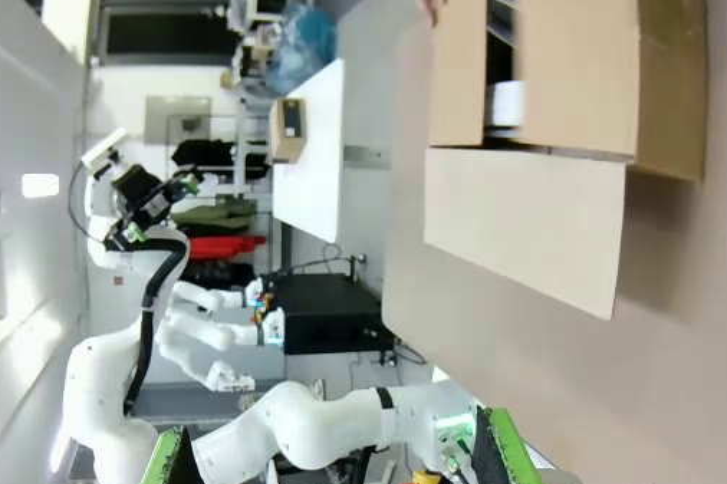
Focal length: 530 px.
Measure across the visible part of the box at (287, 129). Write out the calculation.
Physical size ≈ 26.2 cm
Endpoints: (287, 98), (287, 163)
Apparent size = 163 − 98 = 65 px
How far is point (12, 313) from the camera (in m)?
3.332
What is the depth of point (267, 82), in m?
4.450
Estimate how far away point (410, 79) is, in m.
0.922
